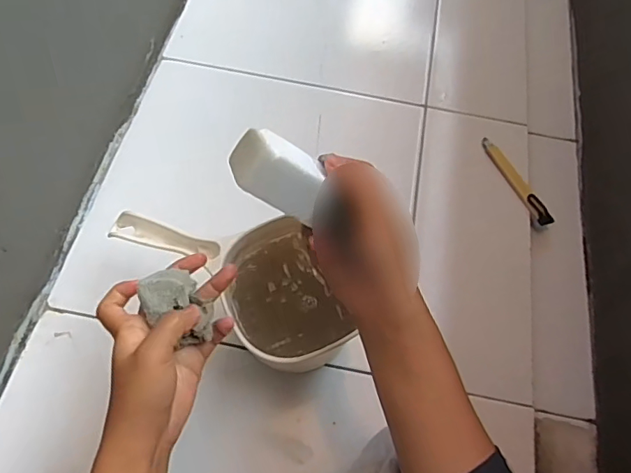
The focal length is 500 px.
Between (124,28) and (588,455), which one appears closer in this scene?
(588,455)

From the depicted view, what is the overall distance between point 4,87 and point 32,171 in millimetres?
87

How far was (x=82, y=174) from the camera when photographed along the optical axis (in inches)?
24.30

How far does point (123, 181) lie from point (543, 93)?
61.8cm

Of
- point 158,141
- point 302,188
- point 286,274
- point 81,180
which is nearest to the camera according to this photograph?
point 302,188

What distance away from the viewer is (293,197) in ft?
1.162

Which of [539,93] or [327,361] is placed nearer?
[327,361]

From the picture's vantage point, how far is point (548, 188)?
0.725 meters

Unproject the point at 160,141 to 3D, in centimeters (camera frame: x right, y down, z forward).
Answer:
(-21.2, -13.1, 69.3)

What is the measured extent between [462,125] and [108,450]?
0.599 meters

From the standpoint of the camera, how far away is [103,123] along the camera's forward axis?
648 mm

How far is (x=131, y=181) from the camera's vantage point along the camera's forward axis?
66.3 centimetres

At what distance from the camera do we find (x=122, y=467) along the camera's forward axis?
31.6cm

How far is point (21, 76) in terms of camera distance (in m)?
0.505

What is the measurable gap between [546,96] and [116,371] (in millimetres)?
704

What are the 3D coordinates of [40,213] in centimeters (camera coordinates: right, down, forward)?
(-29.6, -2.5, 54.5)

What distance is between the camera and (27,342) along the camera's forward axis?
0.545m

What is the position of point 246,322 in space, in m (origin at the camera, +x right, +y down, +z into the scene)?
(-0.070, 0.087, 0.512)

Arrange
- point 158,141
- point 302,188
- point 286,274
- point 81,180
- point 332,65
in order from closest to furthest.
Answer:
1. point 302,188
2. point 286,274
3. point 81,180
4. point 158,141
5. point 332,65

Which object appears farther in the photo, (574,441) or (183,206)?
(183,206)

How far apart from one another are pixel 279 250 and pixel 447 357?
0.219m

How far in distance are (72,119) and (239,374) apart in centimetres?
35.3

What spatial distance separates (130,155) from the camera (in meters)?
0.674
